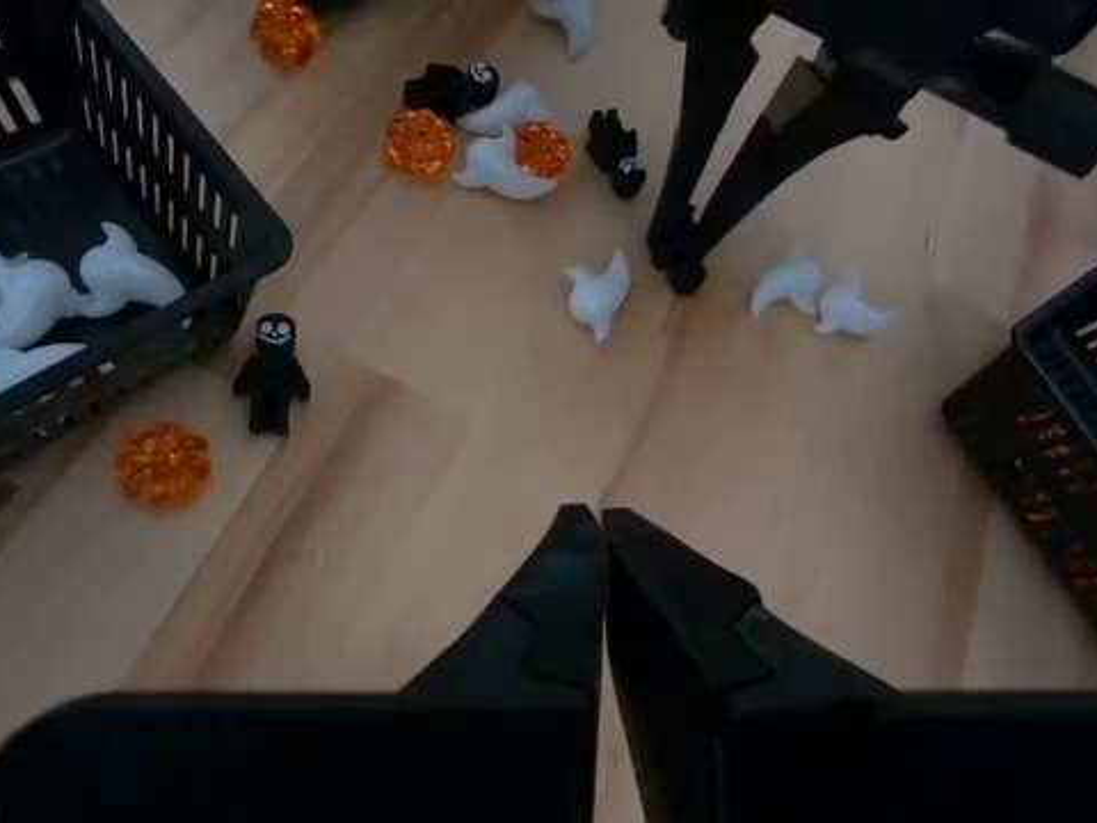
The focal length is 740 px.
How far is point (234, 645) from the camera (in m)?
0.191
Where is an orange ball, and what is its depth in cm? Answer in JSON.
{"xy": [165, 467], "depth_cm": 19.5}
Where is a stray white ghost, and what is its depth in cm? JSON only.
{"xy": [791, 282], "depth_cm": 28.4}
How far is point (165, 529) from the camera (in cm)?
19.7
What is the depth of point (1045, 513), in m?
0.262
